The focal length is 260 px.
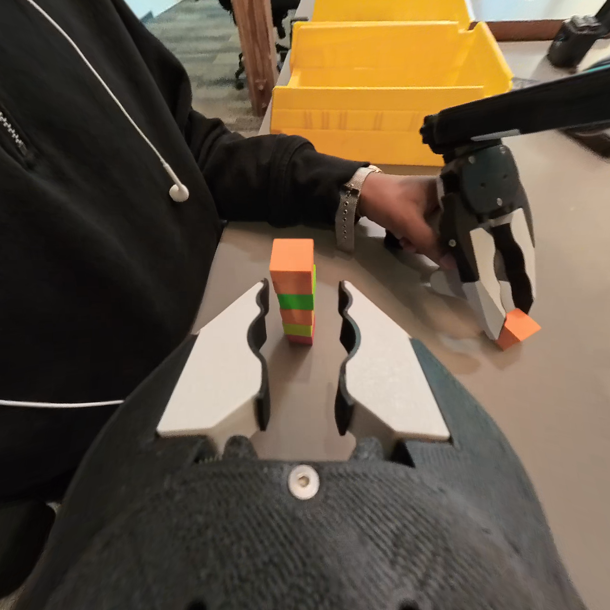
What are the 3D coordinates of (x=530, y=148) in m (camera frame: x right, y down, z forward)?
(0.349, -0.243, 0.396)

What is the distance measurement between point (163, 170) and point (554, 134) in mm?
581

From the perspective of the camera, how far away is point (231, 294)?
295 millimetres

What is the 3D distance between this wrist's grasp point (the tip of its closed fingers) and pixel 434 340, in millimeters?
172

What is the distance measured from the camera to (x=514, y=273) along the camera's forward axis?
0.232 meters

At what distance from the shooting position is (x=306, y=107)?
333 millimetres

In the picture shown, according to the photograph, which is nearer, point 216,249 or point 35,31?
point 35,31

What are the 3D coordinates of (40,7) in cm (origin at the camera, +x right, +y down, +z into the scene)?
(-17.4, -19.5, 16.8)

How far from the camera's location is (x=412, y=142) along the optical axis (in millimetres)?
356

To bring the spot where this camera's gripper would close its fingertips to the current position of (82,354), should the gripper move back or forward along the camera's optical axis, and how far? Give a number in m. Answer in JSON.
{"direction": "forward", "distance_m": 0.029}

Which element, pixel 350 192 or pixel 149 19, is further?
pixel 149 19

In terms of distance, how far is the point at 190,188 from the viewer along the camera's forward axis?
0.280 metres

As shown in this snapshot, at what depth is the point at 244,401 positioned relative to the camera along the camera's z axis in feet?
0.227

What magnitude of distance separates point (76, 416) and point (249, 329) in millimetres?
181

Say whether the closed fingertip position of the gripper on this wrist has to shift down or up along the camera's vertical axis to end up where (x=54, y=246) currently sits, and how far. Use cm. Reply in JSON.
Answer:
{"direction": "up", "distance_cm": 2.2}

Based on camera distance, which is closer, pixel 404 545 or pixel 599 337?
pixel 404 545

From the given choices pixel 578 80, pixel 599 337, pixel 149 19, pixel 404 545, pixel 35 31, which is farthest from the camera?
pixel 149 19

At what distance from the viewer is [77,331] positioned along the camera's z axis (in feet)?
0.580

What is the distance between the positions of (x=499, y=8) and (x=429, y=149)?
2.107 ft

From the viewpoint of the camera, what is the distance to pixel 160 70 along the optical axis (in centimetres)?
26.7

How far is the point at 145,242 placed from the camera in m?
0.222

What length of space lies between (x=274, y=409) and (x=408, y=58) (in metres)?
0.580

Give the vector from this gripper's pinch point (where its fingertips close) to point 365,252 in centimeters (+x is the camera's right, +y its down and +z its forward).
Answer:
(7.5, -5.0, 16.1)

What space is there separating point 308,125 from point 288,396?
0.353 m

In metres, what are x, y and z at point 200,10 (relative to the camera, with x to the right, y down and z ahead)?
(-1.351, -3.825, 3.322)

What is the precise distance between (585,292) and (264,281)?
13.60 inches

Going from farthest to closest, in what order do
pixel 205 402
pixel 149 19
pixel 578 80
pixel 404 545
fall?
pixel 149 19, pixel 578 80, pixel 205 402, pixel 404 545
